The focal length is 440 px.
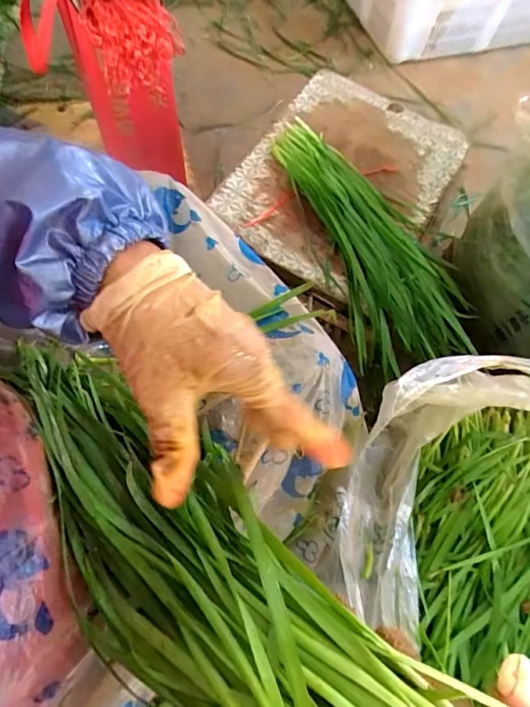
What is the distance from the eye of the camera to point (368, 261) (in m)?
0.637

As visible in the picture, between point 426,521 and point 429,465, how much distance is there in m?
0.057

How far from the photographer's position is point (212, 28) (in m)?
1.105

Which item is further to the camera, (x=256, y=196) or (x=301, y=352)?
(x=256, y=196)

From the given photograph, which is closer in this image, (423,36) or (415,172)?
(415,172)

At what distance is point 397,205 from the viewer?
2.281ft

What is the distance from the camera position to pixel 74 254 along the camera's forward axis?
0.656 ft

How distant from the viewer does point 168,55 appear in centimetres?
62.0

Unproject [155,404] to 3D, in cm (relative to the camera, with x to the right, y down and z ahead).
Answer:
(-5.3, 2.5, 21.5)

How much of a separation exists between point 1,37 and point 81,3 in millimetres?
504

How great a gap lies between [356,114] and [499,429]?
559 millimetres

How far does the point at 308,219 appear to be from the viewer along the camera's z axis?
0.670 metres

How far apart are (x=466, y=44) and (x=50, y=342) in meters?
1.329

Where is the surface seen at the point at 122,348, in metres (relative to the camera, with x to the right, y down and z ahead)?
(-0.067, -0.002, 0.208)

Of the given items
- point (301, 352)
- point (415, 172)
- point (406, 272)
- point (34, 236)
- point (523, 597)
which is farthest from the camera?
point (415, 172)

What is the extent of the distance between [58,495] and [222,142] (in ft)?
3.310

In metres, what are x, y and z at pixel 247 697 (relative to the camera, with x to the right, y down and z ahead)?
(-0.008, 0.153, 0.196)

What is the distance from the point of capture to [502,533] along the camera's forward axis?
1.486 ft

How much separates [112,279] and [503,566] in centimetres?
47.4

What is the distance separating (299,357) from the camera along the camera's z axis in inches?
15.42

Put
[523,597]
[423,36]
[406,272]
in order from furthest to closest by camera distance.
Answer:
[423,36] > [406,272] > [523,597]

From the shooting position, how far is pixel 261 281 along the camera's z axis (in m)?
0.450

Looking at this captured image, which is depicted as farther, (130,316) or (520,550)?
(520,550)
